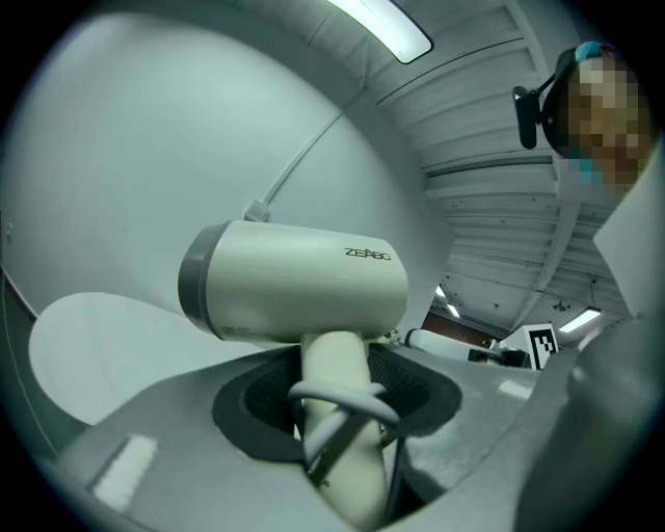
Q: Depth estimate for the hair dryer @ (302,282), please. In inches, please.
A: 3.4in
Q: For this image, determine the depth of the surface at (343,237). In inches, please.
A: 4.1in
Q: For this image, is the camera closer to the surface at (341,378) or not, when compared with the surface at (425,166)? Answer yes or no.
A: yes
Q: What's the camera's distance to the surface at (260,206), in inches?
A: 22.9in
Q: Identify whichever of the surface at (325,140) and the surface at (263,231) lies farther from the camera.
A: the surface at (325,140)
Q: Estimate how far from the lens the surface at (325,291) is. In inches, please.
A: 3.5in
